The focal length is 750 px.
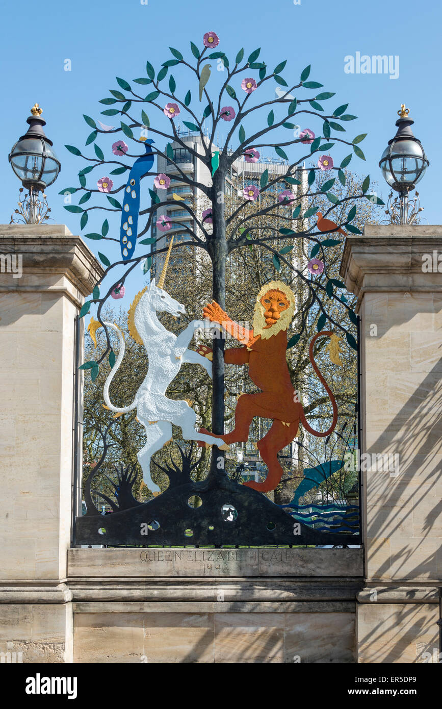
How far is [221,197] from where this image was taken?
8352 mm

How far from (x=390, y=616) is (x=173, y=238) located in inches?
185

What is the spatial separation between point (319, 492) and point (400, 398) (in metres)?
12.1

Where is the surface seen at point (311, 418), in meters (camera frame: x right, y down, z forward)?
(1.53, 1.07, 12.56)

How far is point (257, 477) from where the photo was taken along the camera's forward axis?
33.0 feet

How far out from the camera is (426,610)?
730cm

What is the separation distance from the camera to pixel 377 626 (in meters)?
7.32

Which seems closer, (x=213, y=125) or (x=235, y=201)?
(x=213, y=125)

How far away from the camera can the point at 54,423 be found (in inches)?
305

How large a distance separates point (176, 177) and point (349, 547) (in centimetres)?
457

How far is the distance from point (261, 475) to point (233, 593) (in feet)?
19.0

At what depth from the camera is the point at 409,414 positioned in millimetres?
7605

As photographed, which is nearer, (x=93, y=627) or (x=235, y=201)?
(x=93, y=627)

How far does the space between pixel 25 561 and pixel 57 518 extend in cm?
53

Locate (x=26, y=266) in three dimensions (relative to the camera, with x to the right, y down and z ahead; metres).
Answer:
(-2.06, -0.94, 7.89)

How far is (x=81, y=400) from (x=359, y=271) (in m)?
3.34

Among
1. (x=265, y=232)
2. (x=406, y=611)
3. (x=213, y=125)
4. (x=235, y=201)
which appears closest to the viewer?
(x=406, y=611)

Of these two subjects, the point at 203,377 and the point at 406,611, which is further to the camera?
the point at 203,377

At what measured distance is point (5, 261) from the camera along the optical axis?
789 cm

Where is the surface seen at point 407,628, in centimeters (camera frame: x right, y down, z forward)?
(183, 268, 730)

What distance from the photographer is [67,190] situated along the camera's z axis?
8602 millimetres

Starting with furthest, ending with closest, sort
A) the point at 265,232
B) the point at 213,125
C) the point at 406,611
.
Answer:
the point at 265,232, the point at 213,125, the point at 406,611

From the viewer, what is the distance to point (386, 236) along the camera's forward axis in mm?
7637
